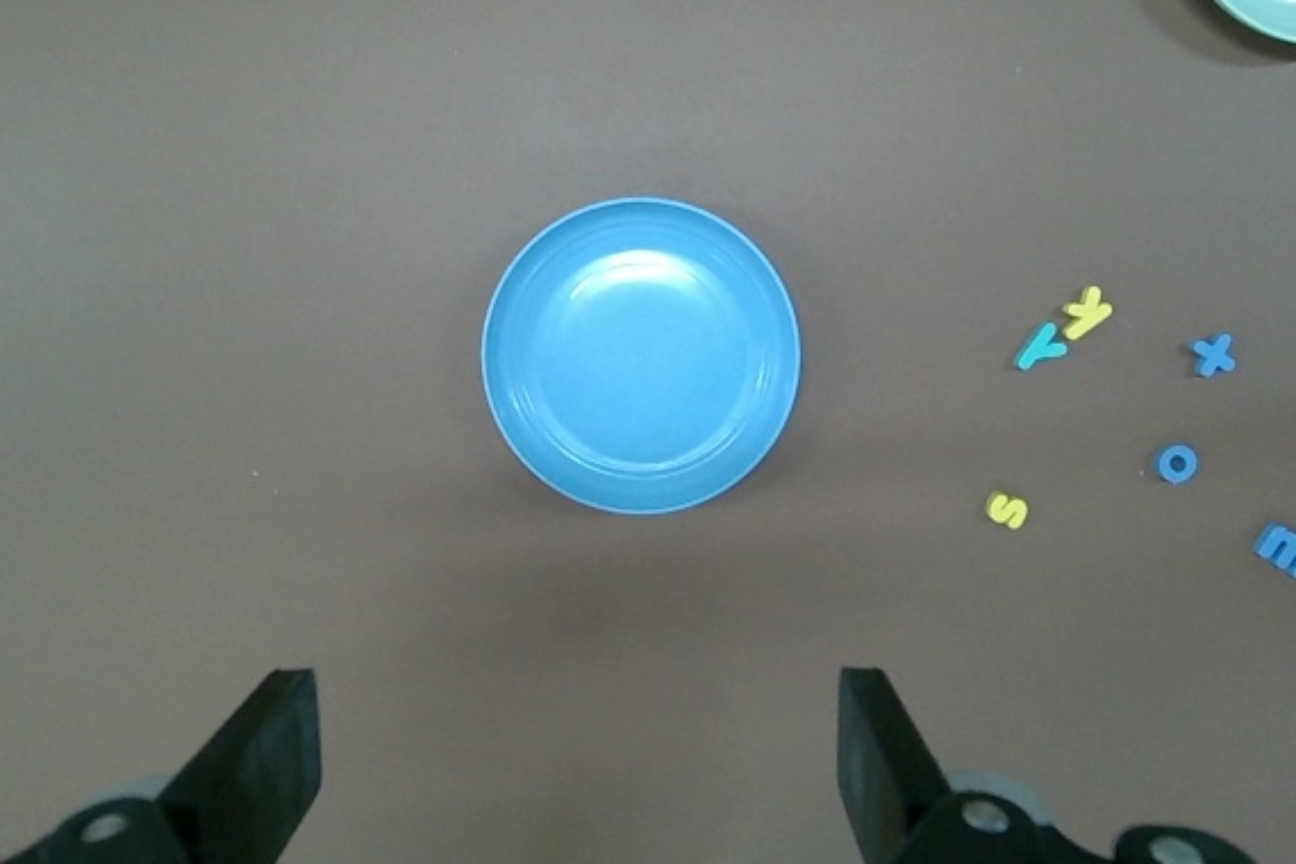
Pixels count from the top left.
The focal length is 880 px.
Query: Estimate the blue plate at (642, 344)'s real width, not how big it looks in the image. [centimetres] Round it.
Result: 20
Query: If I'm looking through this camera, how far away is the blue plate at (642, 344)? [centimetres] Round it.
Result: 57
